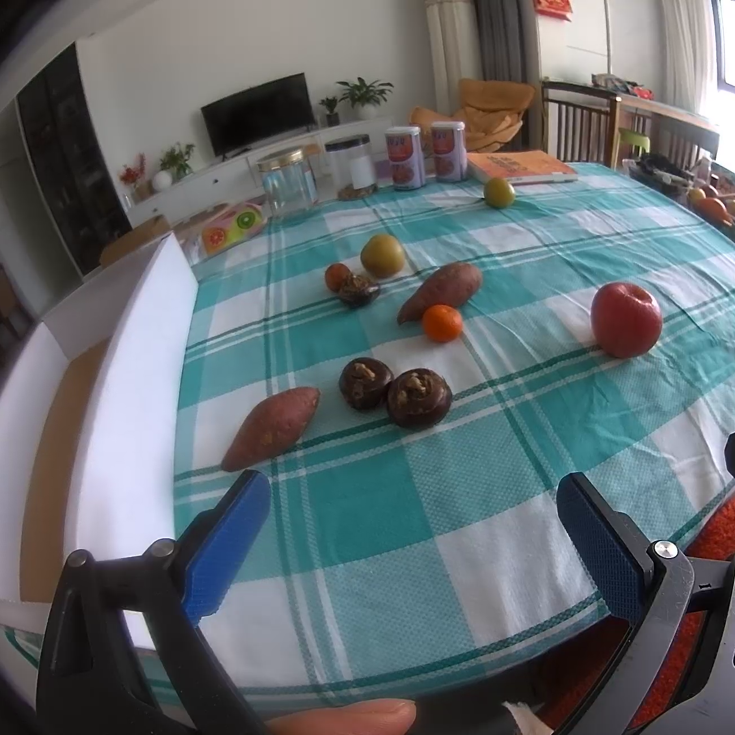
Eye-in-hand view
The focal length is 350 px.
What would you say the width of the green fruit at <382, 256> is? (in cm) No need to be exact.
5 centimetres.

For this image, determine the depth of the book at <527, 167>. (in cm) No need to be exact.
58 centimetres.

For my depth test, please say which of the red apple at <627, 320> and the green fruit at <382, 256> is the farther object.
The green fruit.

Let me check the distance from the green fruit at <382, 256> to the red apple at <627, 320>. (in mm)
254 millimetres.

